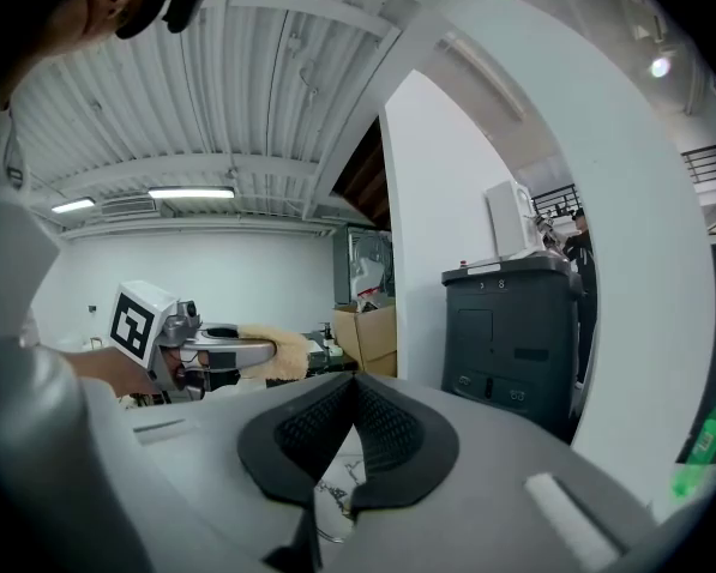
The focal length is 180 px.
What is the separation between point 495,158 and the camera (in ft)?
6.14

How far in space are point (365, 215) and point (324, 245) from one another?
1316 mm

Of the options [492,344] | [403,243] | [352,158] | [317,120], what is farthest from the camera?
[352,158]

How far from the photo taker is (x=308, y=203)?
2.48 m

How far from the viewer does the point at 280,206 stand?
2.93 m

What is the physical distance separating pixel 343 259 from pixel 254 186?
1.82m

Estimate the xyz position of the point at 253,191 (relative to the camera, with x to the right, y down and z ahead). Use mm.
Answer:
(-1578, -1448, 2339)

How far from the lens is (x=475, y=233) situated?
1282mm

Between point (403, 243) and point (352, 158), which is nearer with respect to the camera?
point (403, 243)

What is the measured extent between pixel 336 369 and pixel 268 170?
2128 mm

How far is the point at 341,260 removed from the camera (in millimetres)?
1963

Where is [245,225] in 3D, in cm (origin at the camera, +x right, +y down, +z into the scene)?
(-196.9, -106.3, 278.6)

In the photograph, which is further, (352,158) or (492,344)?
(352,158)

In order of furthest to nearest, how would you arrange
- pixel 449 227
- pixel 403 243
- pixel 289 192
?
pixel 289 192 → pixel 449 227 → pixel 403 243

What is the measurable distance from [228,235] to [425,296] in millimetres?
3497

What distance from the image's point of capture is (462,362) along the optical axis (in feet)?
2.25

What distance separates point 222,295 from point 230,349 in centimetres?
344.6

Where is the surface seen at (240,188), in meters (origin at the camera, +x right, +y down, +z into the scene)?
(-1.733, -1.448, 2.210)

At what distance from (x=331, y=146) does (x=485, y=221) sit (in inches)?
62.31

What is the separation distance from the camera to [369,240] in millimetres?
1881

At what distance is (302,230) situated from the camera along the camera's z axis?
129.75 inches

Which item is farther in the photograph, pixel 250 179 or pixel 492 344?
pixel 250 179

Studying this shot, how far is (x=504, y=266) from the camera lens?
50.3 cm
